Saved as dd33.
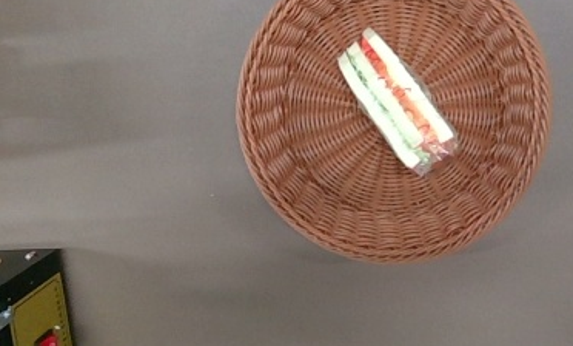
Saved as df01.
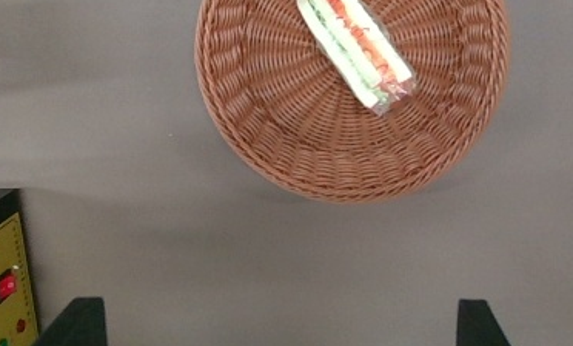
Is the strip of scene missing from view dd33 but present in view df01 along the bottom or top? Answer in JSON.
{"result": "bottom"}
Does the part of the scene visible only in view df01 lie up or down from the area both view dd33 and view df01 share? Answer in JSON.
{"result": "down"}
